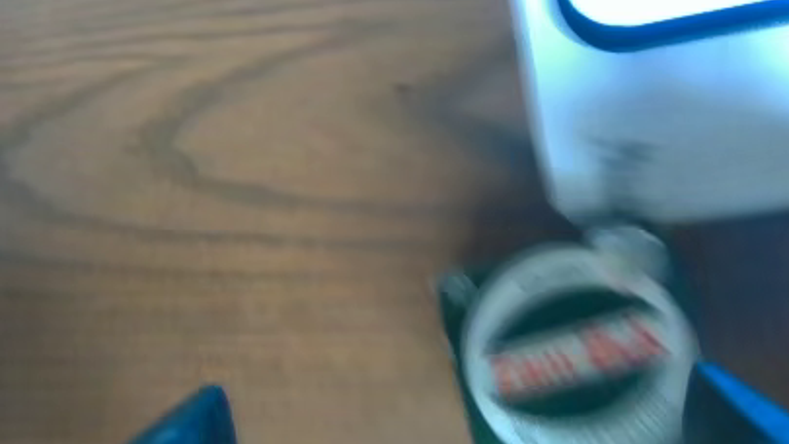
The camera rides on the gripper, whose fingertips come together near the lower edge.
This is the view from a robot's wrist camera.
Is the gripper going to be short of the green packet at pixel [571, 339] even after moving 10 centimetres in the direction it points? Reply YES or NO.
NO
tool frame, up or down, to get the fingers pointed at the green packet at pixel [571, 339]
Down
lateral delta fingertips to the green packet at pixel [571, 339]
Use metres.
Right: 0.033 metres
